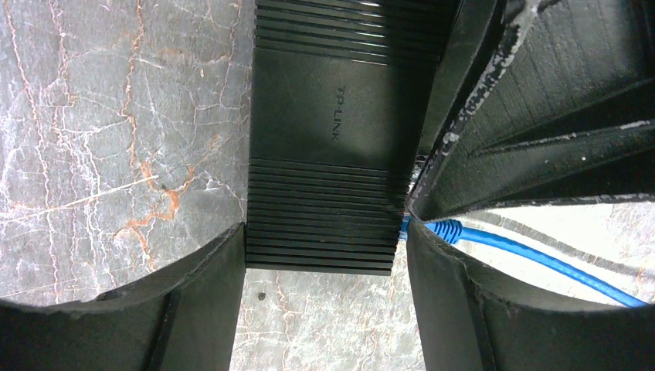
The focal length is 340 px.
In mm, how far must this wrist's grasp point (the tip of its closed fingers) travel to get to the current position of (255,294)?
67

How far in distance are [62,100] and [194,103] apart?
5.3 cm

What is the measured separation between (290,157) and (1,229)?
147mm

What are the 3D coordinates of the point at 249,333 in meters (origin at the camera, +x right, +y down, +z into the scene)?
(-0.049, 0.085, 0.194)

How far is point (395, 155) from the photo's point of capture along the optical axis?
0.425 ft

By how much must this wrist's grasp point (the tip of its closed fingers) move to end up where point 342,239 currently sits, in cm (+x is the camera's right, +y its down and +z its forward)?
(0.6, 0.4, -0.8)

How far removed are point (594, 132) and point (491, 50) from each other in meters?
0.03

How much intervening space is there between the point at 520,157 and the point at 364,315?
0.14 m

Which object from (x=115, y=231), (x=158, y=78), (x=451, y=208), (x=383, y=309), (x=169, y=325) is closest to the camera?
(x=169, y=325)

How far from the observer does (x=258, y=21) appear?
0.359ft

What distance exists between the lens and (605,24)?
0.232 ft

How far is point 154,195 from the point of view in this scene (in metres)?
0.16

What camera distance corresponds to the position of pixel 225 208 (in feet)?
0.53

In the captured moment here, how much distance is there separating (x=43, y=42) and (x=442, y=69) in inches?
6.01

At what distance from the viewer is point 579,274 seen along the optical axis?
170mm

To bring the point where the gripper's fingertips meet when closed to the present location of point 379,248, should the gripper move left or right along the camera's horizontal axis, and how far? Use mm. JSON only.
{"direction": "right", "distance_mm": 22}

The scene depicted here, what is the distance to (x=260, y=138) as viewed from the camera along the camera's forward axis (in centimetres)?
12.4

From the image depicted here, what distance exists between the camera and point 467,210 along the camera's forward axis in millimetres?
112

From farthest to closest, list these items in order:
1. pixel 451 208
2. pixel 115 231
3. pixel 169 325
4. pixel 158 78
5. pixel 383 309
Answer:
pixel 383 309, pixel 115 231, pixel 158 78, pixel 451 208, pixel 169 325

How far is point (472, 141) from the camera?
0.10m

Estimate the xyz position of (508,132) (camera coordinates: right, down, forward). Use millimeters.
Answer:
(49, -15, 93)

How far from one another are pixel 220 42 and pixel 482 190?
113 mm

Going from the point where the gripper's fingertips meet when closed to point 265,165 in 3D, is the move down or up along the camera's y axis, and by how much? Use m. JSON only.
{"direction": "up", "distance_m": 0.026}

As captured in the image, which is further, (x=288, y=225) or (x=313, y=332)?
(x=313, y=332)

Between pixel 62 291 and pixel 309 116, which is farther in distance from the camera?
pixel 62 291

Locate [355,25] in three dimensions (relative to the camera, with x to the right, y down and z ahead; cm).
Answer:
(0.8, -5.4, 11.1)

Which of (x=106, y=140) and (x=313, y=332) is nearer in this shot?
(x=106, y=140)
